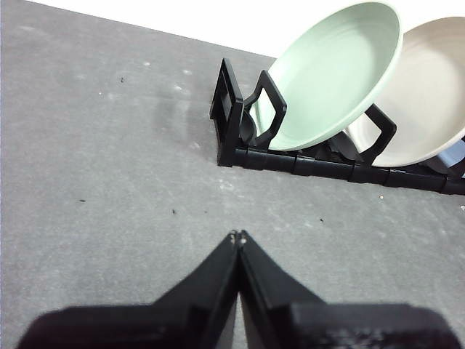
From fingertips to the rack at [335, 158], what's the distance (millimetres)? approx. 315 mm
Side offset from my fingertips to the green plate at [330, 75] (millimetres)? 109 mm right
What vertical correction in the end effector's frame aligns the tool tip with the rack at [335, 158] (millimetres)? 55 mm down
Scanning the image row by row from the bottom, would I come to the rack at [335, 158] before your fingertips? no
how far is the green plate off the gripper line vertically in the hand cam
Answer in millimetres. 44 mm up
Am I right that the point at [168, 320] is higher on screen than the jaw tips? no
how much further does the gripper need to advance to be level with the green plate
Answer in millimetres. approx. 293 mm
